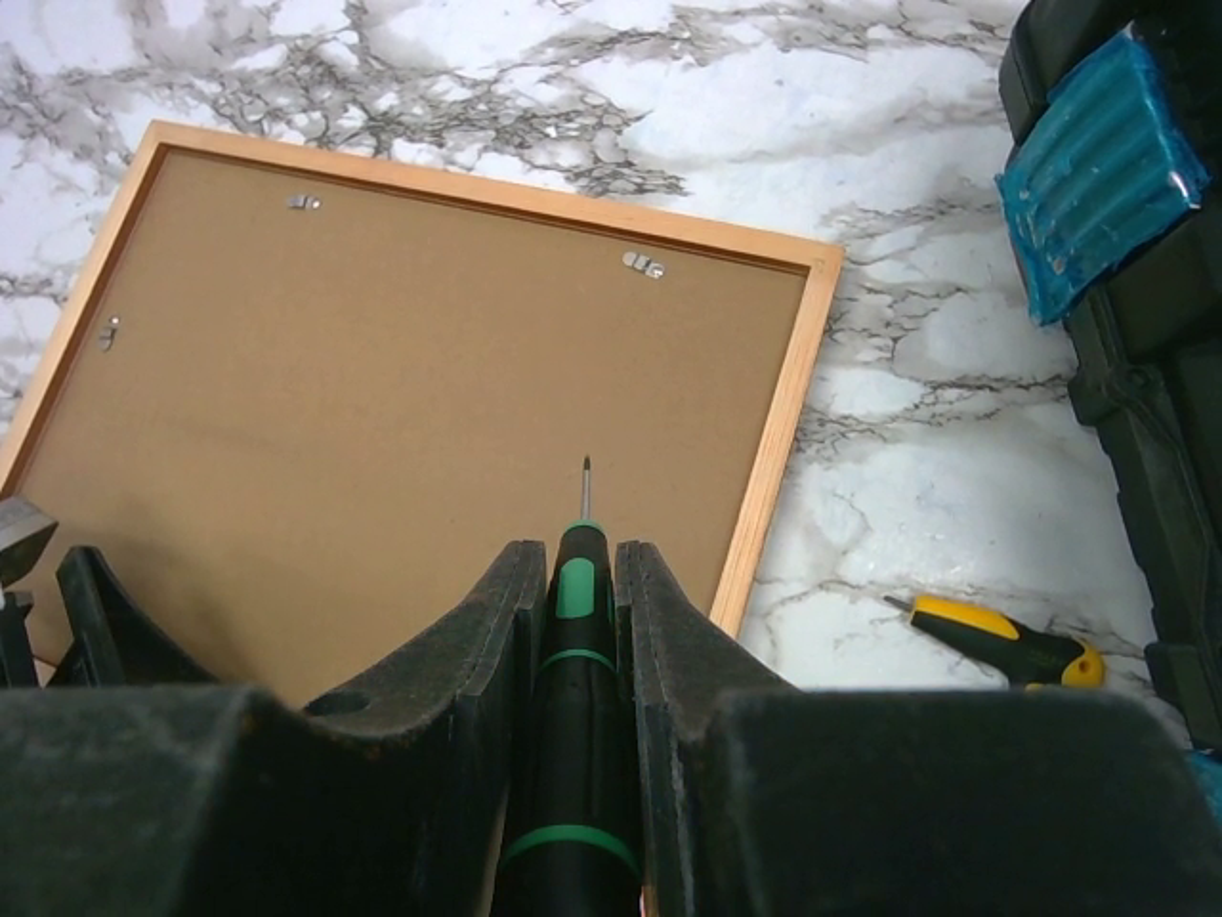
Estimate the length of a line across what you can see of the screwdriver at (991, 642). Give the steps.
Real span ≈ 2.1 cm
Endpoints: (985, 663), (1001, 616)
Span in the image = √((1001 - 985)² + (663 - 616)²) = 50 px
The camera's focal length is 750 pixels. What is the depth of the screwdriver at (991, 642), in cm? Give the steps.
Distance from the camera = focal length · real span / span in the image = 750 · 2.1 / 50 = 31.5 cm
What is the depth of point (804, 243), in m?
0.37
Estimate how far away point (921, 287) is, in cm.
36.8
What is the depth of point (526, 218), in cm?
41.1
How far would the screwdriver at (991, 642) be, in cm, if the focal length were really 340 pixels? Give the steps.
Distance from the camera = focal length · real span / span in the image = 340 · 2.1 / 50 = 14.3 cm
